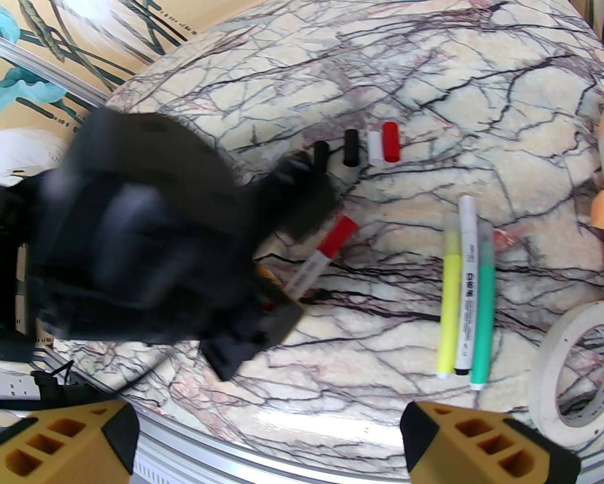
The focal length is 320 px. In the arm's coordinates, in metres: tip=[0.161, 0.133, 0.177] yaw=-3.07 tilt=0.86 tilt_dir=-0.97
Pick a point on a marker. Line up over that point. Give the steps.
Marker: at (468, 298)
Going straight down, the gripper lands at: (387, 347)
Offset right in the image ~ 0.072 m
Offset up in the image ~ 0.034 m
Image right, in the arm's axes = (cos(yaw), sin(yaw)) = (cos(-3.07), sin(-3.07)) = (-0.997, -0.072)
Image up, in the arm's axes = (-sin(yaw), cos(yaw)) = (0.072, -0.997)
Move = offset right * image right + offset up * image up = 0.072 * (-0.997, -0.072) + 0.034 * (0.072, -0.997) = (-0.069, -0.039) m
Target = tip + move = (0.161, 0.133) + (-0.069, -0.039) = (0.092, 0.094) m
Length of the move = sqrt((-0.069)**2 + (-0.039)**2) = 0.079 m
Lined up before moving (within 0.02 m)? 0.079 >= 0.02, so no
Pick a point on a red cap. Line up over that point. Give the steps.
Red cap: at (345, 226)
Going straight down, the gripper lands at: (387, 347)
Offset right in the image ~ -0.028 m
Offset up in the image ~ 0.103 m
Image right, in the arm's axes = (cos(yaw), sin(yaw)) = (cos(-3.07), sin(-3.07)) = (-0.997, -0.072)
Image up, in the arm's axes = (-sin(yaw), cos(yaw)) = (0.072, -0.997)
Move = offset right * image right + offset up * image up = -0.028 * (-0.997, -0.072) + 0.103 * (0.072, -0.997) = (0.035, -0.101) m
Target = tip + move = (0.161, 0.133) + (0.035, -0.101) = (0.196, 0.032) m
Length of the move = sqrt(0.035**2 + (-0.101)**2) = 0.107 m
Lined up before moving (within 0.02 m)? 0.107 >= 0.02, so no
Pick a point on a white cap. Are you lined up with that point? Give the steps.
White cap: at (466, 202)
Going straight down, the gripper lands at: (387, 347)
Offset right in the image ~ 0.080 m
Offset up in the image ~ 0.111 m
Image right, in the arm's axes = (cos(yaw), sin(yaw)) = (cos(-3.07), sin(-3.07)) = (-0.997, -0.072)
Image up, in the arm's axes = (-sin(yaw), cos(yaw)) = (0.072, -0.997)
Move = offset right * image right + offset up * image up = 0.080 * (-0.997, -0.072) + 0.111 * (0.072, -0.997) = (-0.072, -0.116) m
Target = tip + move = (0.161, 0.133) + (-0.072, -0.116) = (0.089, 0.017) m
Length of the move = sqrt((-0.072)**2 + (-0.116)**2) = 0.137 m
Lined up (within 0.02 m)? 0.137 >= 0.02, so no
